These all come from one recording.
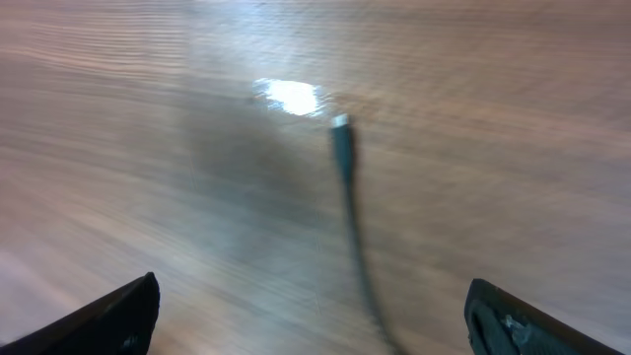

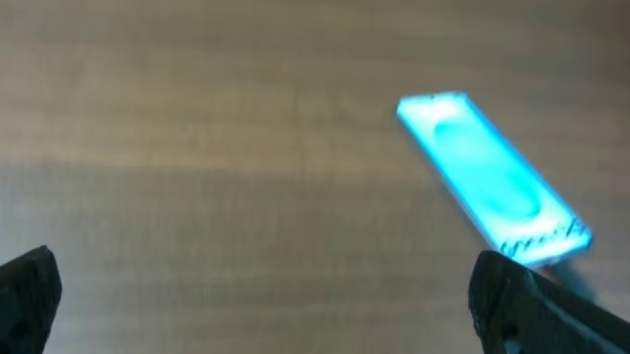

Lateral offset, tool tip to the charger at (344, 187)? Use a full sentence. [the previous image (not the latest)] Relative to the jaws, the side-to-side position of the charger at (344, 187) is 1.9 cm to the right.
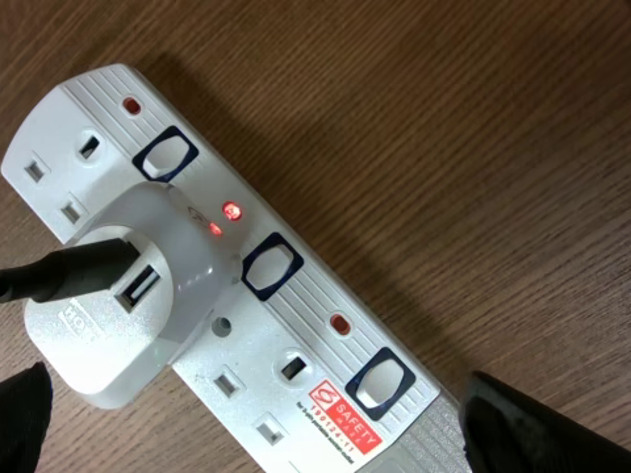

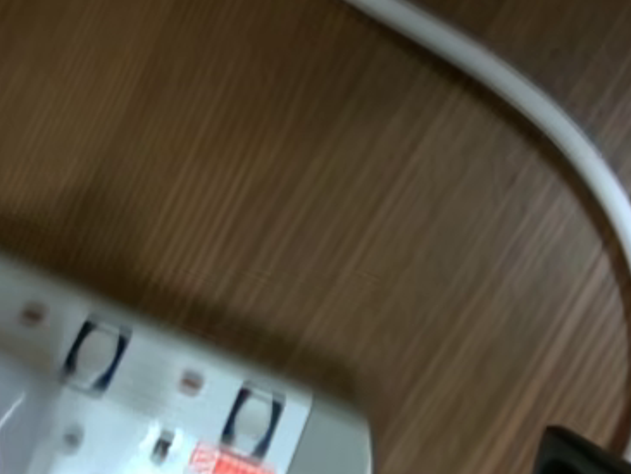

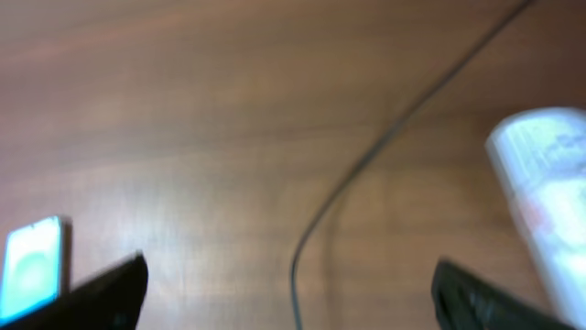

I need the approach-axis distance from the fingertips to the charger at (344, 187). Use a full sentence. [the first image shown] The charger at (344, 187) lies ahead of the gripper tips, along the gripper axis, by 10.9 cm.
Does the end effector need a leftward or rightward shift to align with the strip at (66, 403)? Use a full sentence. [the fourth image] For alignment with the strip at (66, 403), the direction of travel is left.
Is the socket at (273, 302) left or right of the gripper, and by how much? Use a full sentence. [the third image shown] The side-to-side move that centers the gripper on the socket at (273, 302) is 0.6 cm to the right.
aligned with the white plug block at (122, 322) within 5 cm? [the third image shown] Yes.
